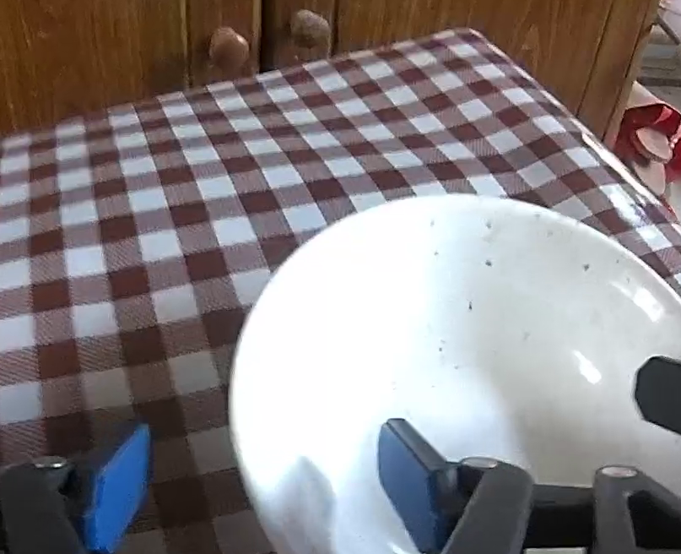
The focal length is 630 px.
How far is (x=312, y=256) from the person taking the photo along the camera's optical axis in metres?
0.182

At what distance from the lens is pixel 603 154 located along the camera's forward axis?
1.048ft

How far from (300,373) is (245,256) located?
0.295 ft

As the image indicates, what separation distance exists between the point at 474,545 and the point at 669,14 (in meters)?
0.826

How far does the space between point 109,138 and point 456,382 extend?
214mm

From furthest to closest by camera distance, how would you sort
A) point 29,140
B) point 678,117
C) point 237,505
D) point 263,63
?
point 678,117
point 263,63
point 29,140
point 237,505

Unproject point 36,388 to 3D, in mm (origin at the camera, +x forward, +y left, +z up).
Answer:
(193, 102, -38)

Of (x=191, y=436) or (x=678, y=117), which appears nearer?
(x=191, y=436)

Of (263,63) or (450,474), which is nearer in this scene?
(450,474)

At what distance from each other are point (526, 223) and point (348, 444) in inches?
3.79

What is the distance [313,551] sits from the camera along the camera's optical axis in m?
0.134

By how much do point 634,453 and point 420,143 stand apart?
0.627 feet

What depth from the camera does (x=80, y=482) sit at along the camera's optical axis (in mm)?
100

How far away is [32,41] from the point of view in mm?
361

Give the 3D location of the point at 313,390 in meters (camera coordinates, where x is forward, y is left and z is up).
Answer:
(0.169, 0.007, -0.031)

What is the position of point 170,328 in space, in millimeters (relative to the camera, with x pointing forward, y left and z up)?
(219, 61, -18)

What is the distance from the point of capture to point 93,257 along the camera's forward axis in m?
0.236

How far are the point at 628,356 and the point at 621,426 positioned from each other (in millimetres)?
23

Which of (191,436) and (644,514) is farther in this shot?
(191,436)

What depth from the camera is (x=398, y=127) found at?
0.328m

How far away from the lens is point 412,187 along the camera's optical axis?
11.26 inches

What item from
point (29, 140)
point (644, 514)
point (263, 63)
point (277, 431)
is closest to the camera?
point (644, 514)

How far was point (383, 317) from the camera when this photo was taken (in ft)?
0.635
